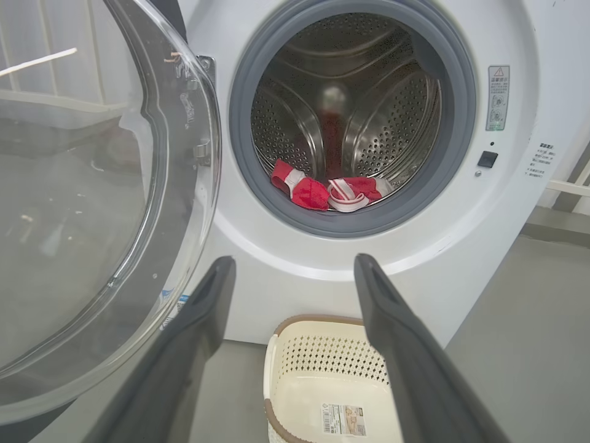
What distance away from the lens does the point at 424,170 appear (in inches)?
18.33

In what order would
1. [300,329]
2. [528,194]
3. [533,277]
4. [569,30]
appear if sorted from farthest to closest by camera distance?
[533,277] > [300,329] > [528,194] > [569,30]

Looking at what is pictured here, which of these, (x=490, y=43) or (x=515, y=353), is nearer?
(x=490, y=43)

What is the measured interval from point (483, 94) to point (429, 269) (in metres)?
0.276

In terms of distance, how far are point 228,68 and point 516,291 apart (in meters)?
1.061

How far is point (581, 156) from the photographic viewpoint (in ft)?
4.323

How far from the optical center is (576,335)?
0.816 meters

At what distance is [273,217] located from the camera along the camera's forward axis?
1.615 feet

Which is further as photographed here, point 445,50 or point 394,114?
point 394,114

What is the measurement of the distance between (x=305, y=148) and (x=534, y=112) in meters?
0.492

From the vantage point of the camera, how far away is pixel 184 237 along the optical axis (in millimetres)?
301

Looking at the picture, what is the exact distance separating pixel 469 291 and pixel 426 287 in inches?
2.97

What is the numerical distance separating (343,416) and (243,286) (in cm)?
29.1

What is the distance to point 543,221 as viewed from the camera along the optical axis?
1.318 m

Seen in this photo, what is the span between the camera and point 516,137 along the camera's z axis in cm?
40.5

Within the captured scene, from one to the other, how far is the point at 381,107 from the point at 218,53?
438mm

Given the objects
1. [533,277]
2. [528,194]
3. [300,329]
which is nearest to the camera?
[528,194]

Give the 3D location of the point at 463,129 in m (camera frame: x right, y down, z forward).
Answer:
(0.230, -0.125, 0.406)

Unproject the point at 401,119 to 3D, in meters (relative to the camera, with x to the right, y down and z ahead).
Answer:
(0.245, -0.236, 0.692)

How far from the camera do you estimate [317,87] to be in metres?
0.707

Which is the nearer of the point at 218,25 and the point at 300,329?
the point at 218,25

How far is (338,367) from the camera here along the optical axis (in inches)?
23.76

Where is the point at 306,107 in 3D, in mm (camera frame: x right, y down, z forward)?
(27, -283, 742)
